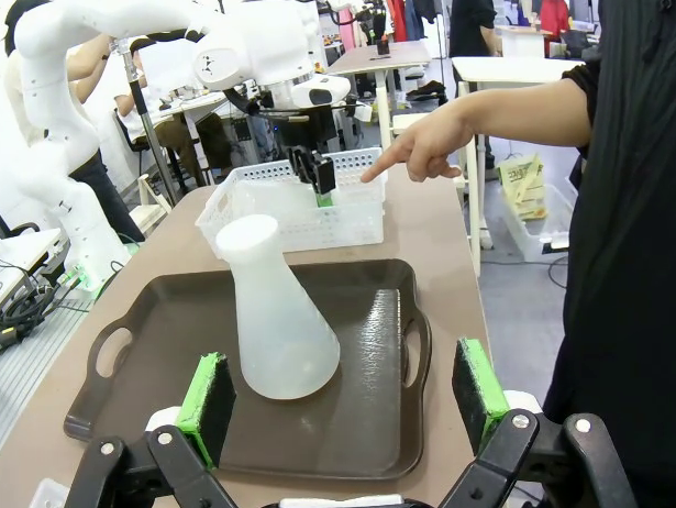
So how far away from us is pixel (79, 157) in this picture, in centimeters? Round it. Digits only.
78

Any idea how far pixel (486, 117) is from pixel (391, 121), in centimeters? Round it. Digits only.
144

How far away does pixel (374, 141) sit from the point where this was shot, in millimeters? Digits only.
3270

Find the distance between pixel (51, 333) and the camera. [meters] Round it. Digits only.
0.76

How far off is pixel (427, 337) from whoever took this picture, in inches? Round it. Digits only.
15

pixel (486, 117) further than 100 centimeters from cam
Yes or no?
No.

